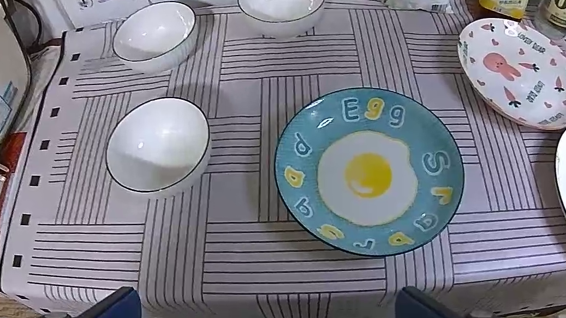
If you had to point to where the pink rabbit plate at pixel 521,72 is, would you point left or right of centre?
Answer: right
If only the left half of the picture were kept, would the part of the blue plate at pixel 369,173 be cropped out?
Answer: yes
